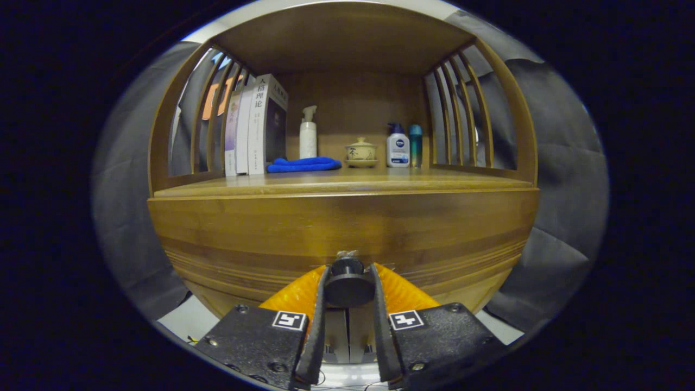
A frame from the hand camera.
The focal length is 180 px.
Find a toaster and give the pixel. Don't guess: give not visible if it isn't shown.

not visible

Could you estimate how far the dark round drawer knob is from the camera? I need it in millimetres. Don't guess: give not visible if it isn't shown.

98

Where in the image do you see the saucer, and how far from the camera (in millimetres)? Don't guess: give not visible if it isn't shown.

x=361, y=164, 405 millimetres

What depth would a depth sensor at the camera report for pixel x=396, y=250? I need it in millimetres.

134

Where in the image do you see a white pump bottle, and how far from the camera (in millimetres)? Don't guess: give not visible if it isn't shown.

x=308, y=136, 402 millimetres

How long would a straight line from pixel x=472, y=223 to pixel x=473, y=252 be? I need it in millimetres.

41

